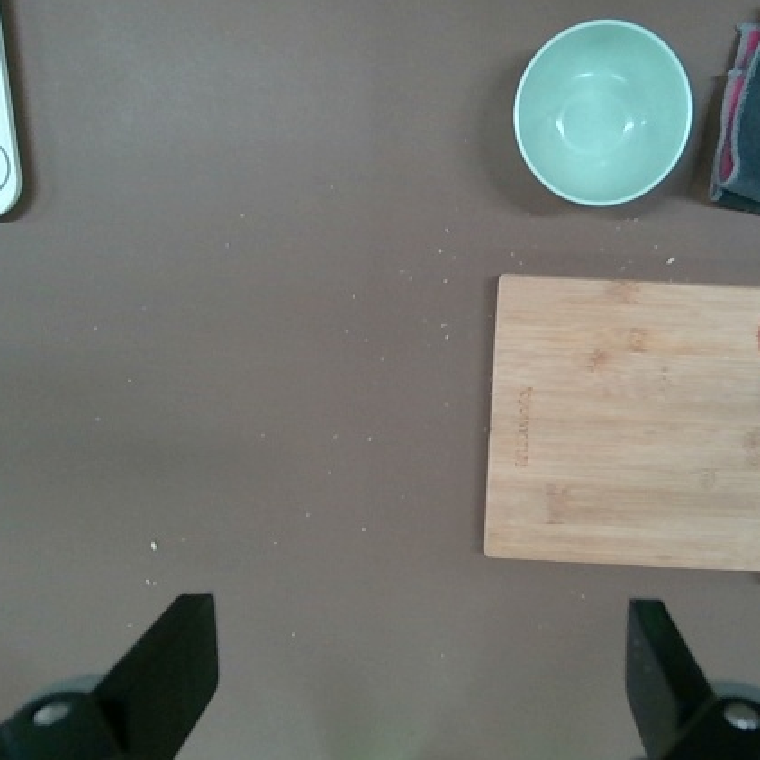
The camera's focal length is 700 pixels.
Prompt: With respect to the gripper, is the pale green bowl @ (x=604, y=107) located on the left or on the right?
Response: right

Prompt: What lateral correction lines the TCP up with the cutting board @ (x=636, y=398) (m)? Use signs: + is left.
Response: -0.143

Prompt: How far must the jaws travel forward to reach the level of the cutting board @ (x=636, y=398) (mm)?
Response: 388

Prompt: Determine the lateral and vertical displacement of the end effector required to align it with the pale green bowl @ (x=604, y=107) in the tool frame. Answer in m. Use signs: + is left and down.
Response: (-0.108, -0.203)

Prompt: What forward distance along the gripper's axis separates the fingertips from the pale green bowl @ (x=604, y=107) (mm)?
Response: 363

